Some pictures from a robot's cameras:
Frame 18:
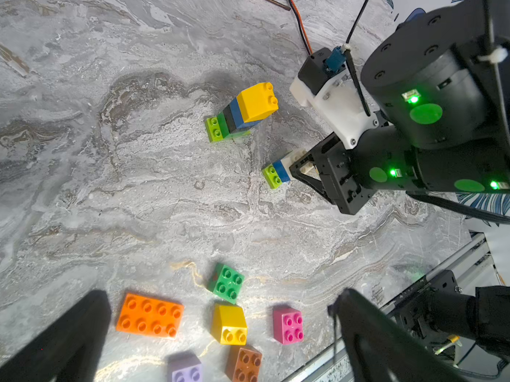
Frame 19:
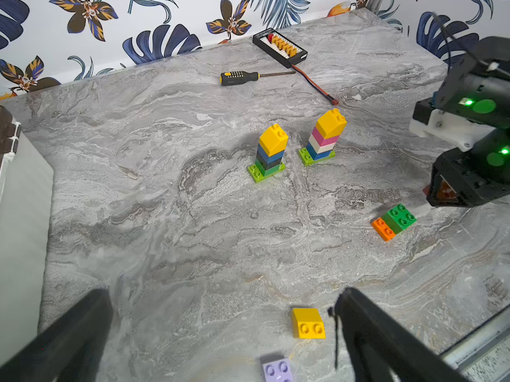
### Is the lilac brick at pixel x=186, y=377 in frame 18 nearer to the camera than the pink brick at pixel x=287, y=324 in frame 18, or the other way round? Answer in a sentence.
In the depth comparison of the pink brick at pixel x=287, y=324 in frame 18 and the lilac brick at pixel x=186, y=377 in frame 18, the closer one is the lilac brick.

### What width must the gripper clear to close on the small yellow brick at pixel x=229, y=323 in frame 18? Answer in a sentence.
For the small yellow brick at pixel x=229, y=323 in frame 18, the width is 40 millimetres.

